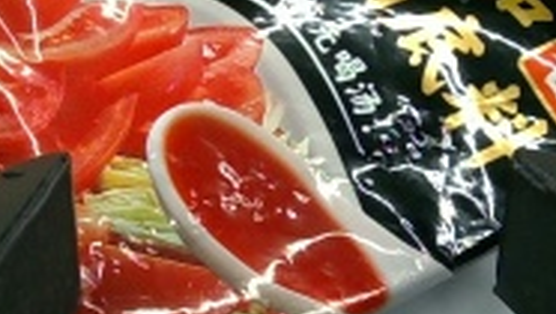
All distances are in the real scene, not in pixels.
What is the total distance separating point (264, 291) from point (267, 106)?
0.035 meters

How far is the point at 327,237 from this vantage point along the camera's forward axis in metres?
0.111

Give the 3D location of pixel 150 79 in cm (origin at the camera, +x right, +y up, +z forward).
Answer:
(-2.5, 1.5, 12.4)

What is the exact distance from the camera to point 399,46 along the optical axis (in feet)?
0.421

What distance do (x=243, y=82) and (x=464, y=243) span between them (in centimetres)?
4.9

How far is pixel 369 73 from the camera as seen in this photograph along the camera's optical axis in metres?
0.126

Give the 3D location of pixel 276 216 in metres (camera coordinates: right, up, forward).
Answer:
(0.000, -0.010, 0.112)

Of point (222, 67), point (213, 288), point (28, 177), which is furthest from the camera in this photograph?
point (222, 67)

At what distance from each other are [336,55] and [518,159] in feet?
0.149

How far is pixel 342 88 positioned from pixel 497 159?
0.031 meters

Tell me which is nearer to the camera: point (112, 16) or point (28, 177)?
point (28, 177)

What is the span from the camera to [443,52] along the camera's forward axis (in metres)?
0.129

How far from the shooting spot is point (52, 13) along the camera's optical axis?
0.132 metres

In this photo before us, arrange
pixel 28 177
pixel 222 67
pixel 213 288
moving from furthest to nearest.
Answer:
pixel 222 67 > pixel 213 288 > pixel 28 177

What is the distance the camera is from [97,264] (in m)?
0.104

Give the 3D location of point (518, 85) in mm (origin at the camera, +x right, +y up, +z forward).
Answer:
(46, 14, 129)

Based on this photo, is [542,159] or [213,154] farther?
[213,154]

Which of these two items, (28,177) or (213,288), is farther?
(213,288)

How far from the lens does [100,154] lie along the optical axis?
0.115m

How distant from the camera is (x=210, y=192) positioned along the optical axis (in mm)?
113

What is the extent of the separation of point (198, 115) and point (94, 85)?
0.022 metres

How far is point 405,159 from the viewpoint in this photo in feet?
0.391

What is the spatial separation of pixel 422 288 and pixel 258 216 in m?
0.030
